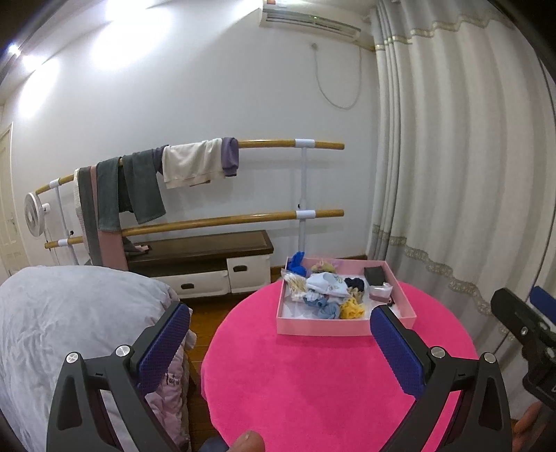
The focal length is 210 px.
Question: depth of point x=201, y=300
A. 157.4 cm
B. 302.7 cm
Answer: A

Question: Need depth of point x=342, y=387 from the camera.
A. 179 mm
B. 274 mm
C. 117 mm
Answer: B

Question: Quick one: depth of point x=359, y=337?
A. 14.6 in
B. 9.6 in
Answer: A

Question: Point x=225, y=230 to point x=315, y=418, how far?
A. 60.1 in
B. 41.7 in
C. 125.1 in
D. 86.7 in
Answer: A

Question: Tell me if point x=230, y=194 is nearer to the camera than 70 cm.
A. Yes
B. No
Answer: B

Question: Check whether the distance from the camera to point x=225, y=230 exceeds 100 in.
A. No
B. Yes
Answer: A

